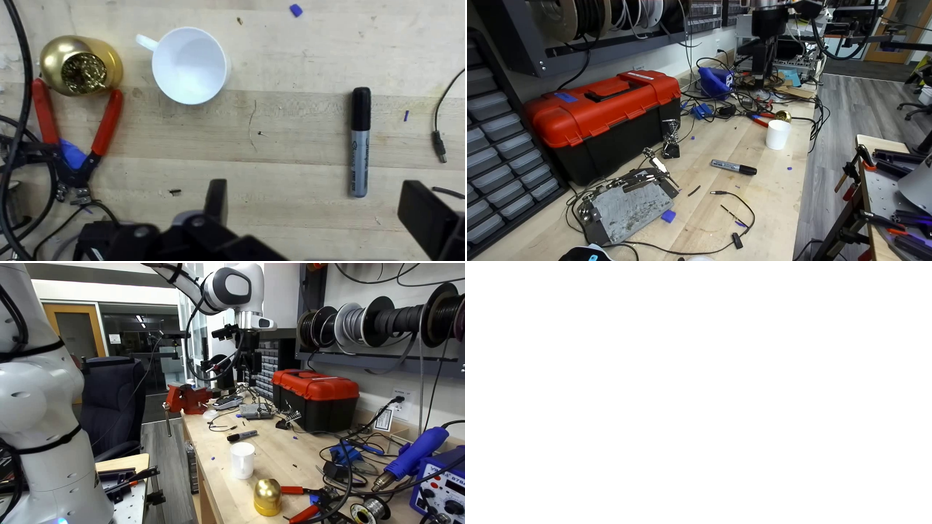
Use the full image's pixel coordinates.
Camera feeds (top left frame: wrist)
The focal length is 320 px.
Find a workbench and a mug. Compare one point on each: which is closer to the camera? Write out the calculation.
Workbench: at (279, 188), depth: about 42.5 cm
Mug: at (189, 65), depth: about 31.7 cm
Depths: 31.7 < 42.5
Closer to the camera: mug
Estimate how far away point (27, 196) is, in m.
0.438
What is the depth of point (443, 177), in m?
0.418
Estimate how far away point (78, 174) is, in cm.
41.5
